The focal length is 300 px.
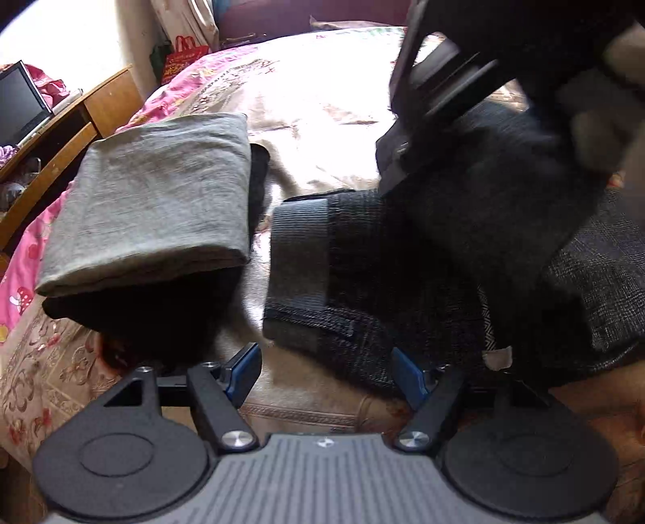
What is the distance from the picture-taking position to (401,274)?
173 mm

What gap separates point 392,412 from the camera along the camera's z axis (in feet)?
0.488

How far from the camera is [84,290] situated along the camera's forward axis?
0.173 metres

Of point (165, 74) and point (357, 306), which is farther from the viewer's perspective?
point (165, 74)

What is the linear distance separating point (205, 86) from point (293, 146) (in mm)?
547

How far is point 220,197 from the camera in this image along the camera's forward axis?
21.2 centimetres

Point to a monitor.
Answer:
[18,101]

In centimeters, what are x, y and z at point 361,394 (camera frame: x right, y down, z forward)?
(2.0, 6.4, 15.8)

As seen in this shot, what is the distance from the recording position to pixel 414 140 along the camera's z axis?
0.121 meters

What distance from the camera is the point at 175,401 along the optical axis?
0.087 metres

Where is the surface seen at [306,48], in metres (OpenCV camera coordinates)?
(-0.055, -0.706, 0.720)

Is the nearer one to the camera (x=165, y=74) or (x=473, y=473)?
(x=473, y=473)

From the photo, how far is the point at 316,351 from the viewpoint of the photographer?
174mm

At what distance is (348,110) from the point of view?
1.189 ft

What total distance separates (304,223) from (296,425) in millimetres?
122

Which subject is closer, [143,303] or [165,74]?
[143,303]

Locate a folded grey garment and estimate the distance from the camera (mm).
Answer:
[161, 198], 219 mm

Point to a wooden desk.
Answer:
(77, 125)

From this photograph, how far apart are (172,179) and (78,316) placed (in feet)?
0.473

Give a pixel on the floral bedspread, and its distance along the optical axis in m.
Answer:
(323, 101), 0.386 m

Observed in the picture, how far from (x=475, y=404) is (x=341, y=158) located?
0.899 feet
